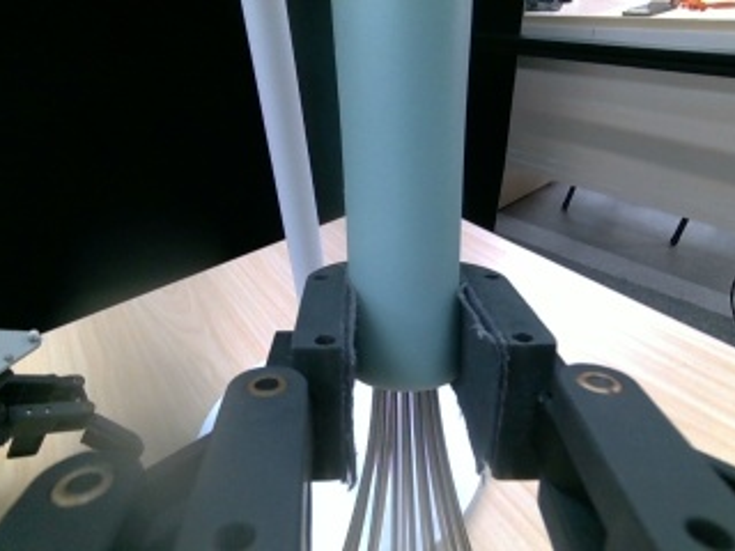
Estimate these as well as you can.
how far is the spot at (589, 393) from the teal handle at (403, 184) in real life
4.4 centimeters
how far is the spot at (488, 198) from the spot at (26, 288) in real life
125.4 centimeters
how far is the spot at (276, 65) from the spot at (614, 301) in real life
39.1 centimeters
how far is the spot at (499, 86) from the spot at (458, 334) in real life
133.4 centimeters
